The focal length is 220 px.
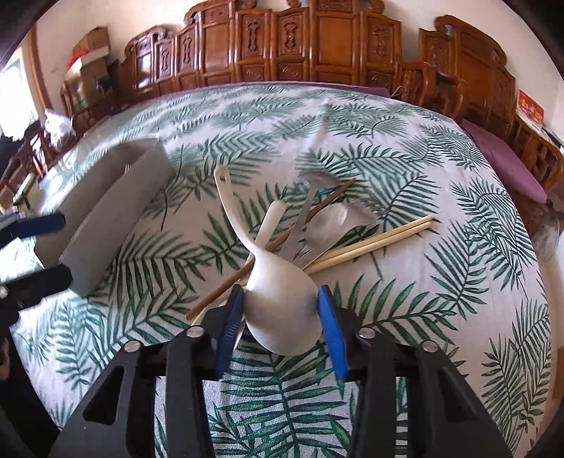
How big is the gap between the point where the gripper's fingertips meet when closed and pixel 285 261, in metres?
0.022

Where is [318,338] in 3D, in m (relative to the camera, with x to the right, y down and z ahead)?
(0.024, 0.063, 0.124)

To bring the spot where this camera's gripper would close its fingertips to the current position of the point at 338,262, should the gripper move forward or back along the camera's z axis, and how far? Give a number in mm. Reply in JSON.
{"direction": "forward", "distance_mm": 30}

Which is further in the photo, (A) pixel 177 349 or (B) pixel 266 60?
(B) pixel 266 60

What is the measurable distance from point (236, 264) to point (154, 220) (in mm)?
117

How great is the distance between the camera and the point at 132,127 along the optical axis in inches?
17.61

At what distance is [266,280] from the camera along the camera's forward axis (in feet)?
0.393

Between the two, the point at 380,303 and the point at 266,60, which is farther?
the point at 266,60

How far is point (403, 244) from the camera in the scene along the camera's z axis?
0.169m

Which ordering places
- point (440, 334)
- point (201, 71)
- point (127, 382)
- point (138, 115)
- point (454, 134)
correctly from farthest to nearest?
point (201, 71)
point (138, 115)
point (454, 134)
point (440, 334)
point (127, 382)

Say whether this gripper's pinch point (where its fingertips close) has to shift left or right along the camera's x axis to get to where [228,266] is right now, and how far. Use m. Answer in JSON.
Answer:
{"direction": "left", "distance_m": 0.042}

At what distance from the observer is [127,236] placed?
0.195 m

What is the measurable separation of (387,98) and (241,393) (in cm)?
64.7

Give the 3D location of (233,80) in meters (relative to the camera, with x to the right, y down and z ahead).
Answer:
(-0.289, -0.956, 1.043)

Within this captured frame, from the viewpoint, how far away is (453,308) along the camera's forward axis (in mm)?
128

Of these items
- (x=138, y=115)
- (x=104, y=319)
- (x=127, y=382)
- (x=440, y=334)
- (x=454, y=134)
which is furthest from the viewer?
(x=138, y=115)

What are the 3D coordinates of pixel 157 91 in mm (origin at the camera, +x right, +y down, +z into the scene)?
(-945, -1116, 1176)

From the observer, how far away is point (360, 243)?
16.5cm

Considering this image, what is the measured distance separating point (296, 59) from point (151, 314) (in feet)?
4.194

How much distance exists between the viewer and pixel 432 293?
0.455ft

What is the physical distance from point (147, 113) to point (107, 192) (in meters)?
0.562

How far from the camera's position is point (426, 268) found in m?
0.153

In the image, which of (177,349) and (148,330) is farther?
(148,330)

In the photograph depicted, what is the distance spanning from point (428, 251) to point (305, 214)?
0.119 m

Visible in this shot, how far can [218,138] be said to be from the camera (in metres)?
0.307

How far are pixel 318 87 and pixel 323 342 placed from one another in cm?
58.0

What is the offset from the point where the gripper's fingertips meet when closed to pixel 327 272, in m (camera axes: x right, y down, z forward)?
(0.034, -0.010, 0.030)
